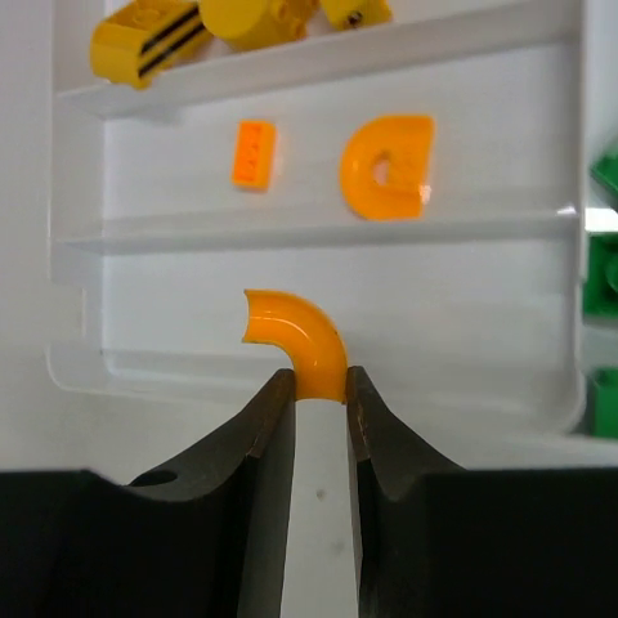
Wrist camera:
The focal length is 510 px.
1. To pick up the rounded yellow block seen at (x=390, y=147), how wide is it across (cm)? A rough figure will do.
4 centimeters.
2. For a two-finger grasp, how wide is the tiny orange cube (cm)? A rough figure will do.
2 centimeters.
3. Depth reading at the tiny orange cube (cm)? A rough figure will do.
25 centimeters.
